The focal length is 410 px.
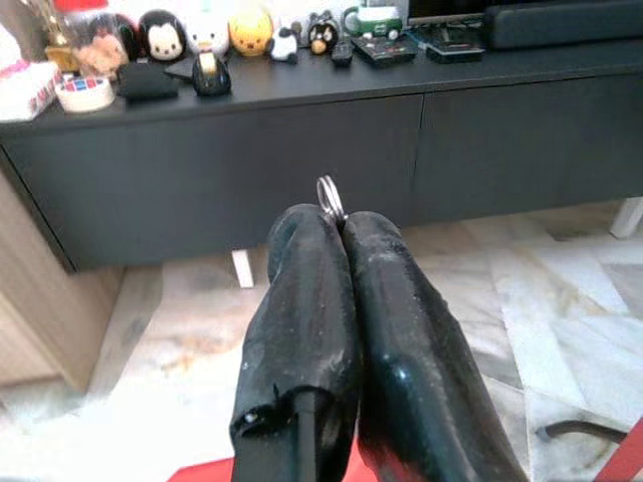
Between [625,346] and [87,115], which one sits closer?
[87,115]

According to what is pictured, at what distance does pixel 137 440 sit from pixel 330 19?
3.452 feet

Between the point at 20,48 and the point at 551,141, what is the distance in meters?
1.140

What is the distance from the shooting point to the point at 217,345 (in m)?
0.979

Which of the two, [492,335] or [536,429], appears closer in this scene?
[536,429]

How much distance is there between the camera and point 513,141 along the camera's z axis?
856 millimetres

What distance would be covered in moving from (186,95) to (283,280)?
78.3 cm

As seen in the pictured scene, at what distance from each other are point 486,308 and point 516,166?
36.5 centimetres

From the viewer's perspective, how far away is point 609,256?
1132 millimetres

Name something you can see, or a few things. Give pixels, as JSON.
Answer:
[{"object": "small ring", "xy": [330, 194]}]

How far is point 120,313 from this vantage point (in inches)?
42.32

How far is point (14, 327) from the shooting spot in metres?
0.735

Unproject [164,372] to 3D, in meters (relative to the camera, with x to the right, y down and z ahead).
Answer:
(-0.356, 0.325, 0.930)

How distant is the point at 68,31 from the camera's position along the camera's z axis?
0.811 meters

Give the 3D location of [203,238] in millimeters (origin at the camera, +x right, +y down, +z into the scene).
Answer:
(-252, 12, 887)

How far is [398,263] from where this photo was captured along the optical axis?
0.223 feet

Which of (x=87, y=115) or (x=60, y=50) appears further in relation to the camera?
(x=60, y=50)

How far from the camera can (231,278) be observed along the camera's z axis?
1.162 meters
